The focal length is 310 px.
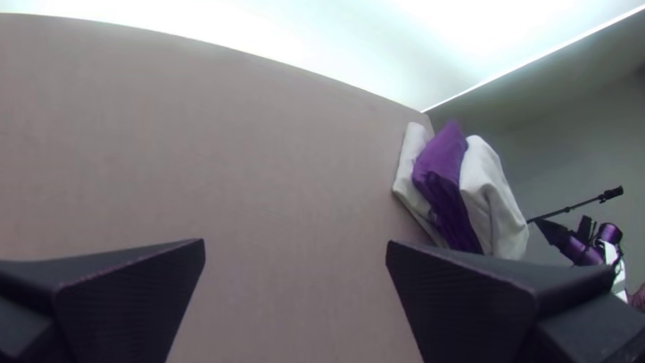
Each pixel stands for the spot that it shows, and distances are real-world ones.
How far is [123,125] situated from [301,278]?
260 mm

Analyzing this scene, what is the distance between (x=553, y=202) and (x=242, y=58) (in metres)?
1.892

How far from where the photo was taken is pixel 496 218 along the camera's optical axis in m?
0.514

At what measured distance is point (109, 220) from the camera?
0.217m

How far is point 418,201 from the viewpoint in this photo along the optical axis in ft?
1.861

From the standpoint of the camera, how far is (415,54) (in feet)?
2.440

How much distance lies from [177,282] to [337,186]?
1.225 ft

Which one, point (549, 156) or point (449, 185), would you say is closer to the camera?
point (449, 185)

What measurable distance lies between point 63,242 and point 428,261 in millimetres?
261

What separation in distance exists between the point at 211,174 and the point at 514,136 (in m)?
1.939

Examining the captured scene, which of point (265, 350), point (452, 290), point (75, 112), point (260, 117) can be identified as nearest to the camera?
point (452, 290)

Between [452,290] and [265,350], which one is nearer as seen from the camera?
[452,290]

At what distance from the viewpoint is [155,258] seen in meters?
0.070

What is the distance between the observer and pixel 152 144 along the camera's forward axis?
0.877 ft

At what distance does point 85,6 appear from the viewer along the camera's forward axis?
29.9 cm

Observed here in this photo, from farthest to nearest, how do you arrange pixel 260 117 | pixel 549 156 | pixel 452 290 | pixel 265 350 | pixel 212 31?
pixel 549 156 → pixel 212 31 → pixel 260 117 → pixel 265 350 → pixel 452 290

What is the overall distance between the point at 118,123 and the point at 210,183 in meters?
0.114

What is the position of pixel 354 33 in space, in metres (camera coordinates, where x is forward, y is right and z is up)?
(0.603, 0.074, 0.315)

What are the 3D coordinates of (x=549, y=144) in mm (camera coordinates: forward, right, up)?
(1504, 1399, 204)

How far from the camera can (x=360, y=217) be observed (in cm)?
47.0

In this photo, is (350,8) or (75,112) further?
(350,8)

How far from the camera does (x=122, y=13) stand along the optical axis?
1.146 ft

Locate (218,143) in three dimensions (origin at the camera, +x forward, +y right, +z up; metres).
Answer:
(0.324, -0.115, 0.042)
